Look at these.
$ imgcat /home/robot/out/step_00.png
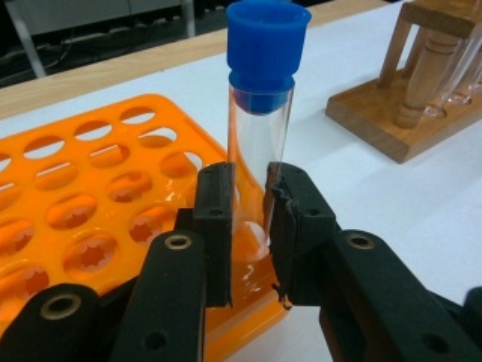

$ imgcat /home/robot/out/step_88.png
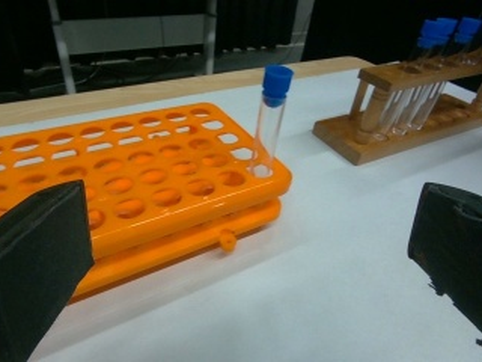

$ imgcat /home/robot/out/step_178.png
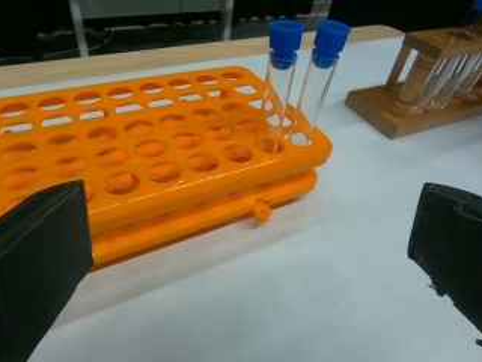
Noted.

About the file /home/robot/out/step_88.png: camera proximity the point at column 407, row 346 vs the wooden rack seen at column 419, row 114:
The point at column 407, row 346.
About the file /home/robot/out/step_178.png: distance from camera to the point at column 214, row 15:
2189 mm.
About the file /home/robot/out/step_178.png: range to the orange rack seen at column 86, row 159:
172 mm.
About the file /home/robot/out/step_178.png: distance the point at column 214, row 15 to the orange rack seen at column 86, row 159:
2298 mm.
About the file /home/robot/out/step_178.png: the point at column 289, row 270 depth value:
196 mm.
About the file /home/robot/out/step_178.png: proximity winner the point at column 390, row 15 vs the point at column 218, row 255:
The point at column 218, row 255.
